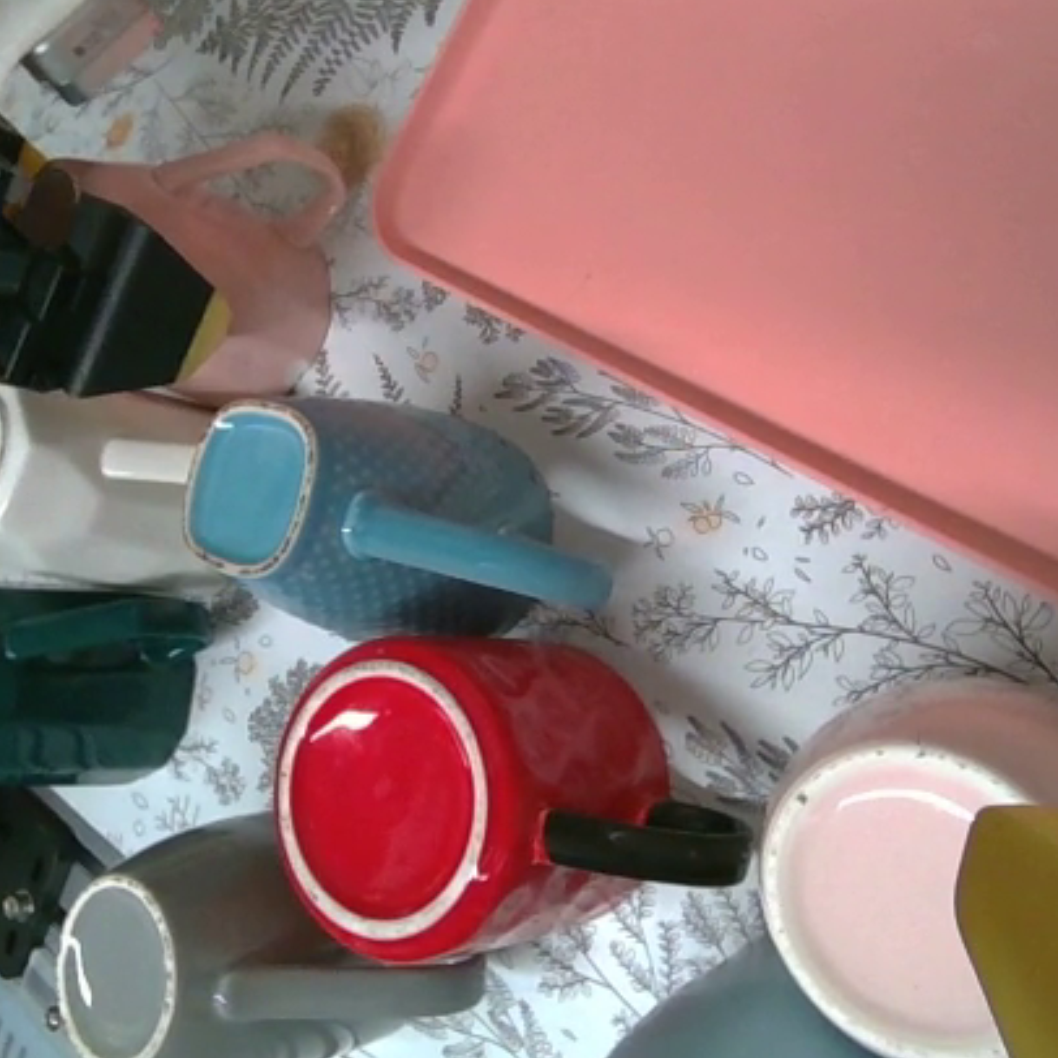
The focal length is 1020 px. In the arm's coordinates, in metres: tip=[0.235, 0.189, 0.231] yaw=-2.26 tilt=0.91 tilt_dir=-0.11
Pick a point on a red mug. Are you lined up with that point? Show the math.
Red mug: at (472, 801)
Where the gripper would land if lowered vertically: (816, 811)
Offset right in the picture ≈ -0.086 m
Offset up in the picture ≈ 0.002 m
Picture right, in the arm's axes = (cos(yaw), sin(yaw)) = (cos(-2.26), sin(-2.26)) = (-0.636, -0.772)
Picture up, in the arm's axes = (-sin(yaw), cos(yaw)) = (0.772, -0.636)
Move = offset right × picture right + offset up × picture up = -0.086 × (-0.636, -0.772) + 0.002 × (0.772, -0.636) = (0.056, 0.065) m
Target = tip + move = (0.235, 0.189) + (0.056, 0.065) = (0.291, 0.254) m
Distance to move = √(0.056² + 0.065²) = 0.086 m
Lined up (within 0.02 m)? 0.086 ≥ 0.02, so no
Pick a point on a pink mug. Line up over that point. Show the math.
Pink mug: at (264, 264)
Where the gripper would land if lowered vertically: (816, 811)
Offset right in the picture ≈ -0.207 m
Offset up in the picture ≈ 0.203 m
Picture right, in the arm's axes = (cos(yaw), sin(yaw)) = (cos(-2.26), sin(-2.26)) = (-0.636, -0.772)
Picture up, in the arm's axes = (-sin(yaw), cos(yaw)) = (0.772, -0.636)
Move = offset right × picture right + offset up × picture up = -0.207 × (-0.636, -0.772) + 0.203 × (0.772, -0.636) = (0.288, 0.031) m
Target = tip + move = (0.235, 0.189) + (0.288, 0.031) = (0.523, 0.220) m
Distance to move = √(0.288² + 0.031²) = 0.290 m
Lined up to begin with (within 0.02 m)? 0.290 ≥ 0.02, so no
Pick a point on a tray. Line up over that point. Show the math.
Tray: at (871, 149)
Where the gripper would land if lowered vertically: (816, 811)
Offset right in the picture ≈ 0.012 m
Offset up in the picture ≈ 0.186 m
Picture right, in the arm's axes = (cos(yaw), sin(yaw)) = (cos(-2.26), sin(-2.26)) = (-0.636, -0.772)
Picture up, in the arm's axes = (-sin(yaw), cos(yaw)) = (0.772, -0.636)
Move = offset right × picture right + offset up × picture up = 0.012 × (-0.636, -0.772) + 0.186 × (0.772, -0.636) = (0.136, -0.128) m
Target = tip + move = (0.235, 0.189) + (0.136, -0.128) = (0.371, 0.061) m
Distance to move = √(0.136² + (-0.128)²) = 0.187 m
Lined up to begin with (within 0.02 m)? 0.187 ≥ 0.02, so no
